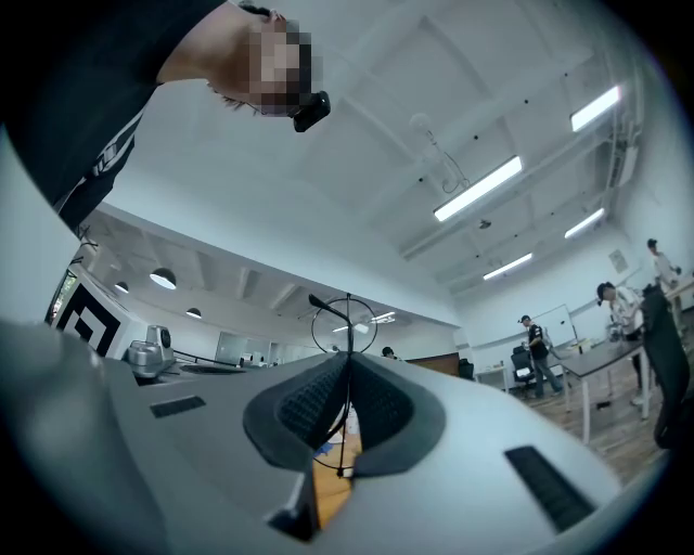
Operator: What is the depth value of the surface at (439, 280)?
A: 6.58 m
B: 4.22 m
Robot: B: 4.22 m
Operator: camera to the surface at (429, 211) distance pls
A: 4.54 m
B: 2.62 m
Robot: B: 2.62 m
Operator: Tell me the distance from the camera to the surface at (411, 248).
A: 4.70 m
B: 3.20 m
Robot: B: 3.20 m
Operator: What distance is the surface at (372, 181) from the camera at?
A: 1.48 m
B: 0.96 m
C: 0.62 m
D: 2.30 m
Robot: D: 2.30 m
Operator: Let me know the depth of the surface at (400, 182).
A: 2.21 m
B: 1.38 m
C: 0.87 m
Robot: A: 2.21 m
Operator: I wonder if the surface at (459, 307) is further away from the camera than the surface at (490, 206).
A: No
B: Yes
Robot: B: Yes
